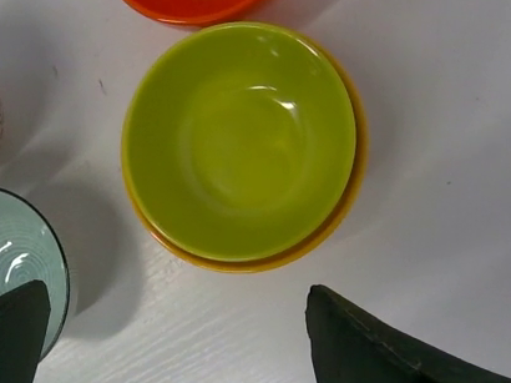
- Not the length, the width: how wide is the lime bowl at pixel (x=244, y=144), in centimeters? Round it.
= 12
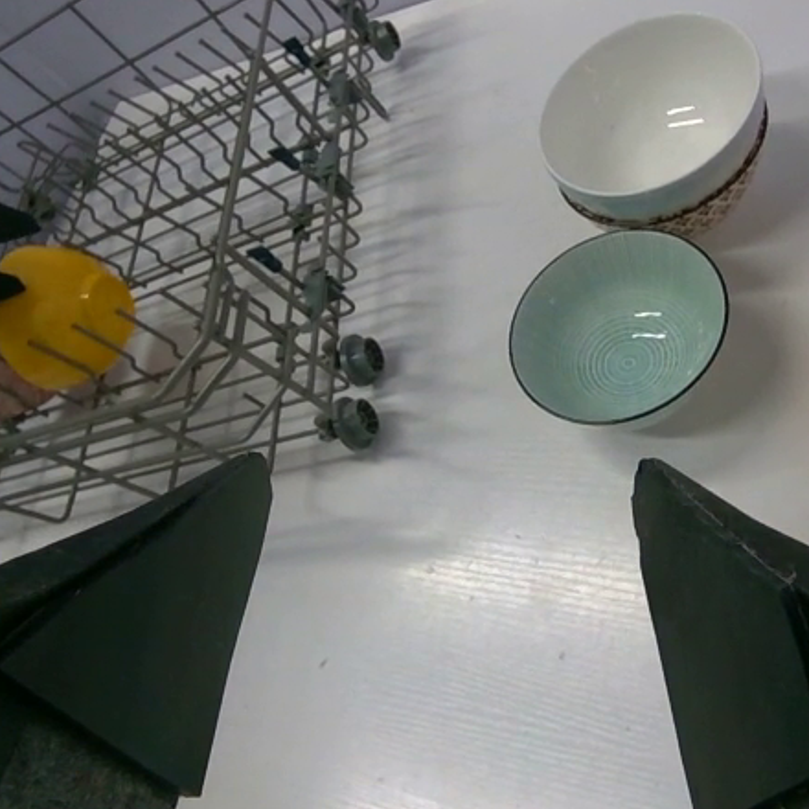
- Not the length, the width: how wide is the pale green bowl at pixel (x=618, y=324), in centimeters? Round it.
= 11
